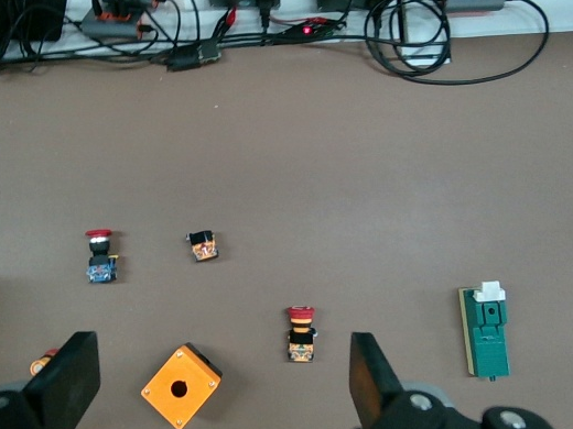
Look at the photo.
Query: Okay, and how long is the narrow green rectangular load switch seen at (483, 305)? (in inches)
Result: 5.1 in
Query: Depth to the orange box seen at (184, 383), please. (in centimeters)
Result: 56.4 cm
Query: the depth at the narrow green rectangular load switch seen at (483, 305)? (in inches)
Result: 22.8 in
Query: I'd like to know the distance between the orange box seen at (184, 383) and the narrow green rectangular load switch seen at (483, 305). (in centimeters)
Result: 41.6 cm
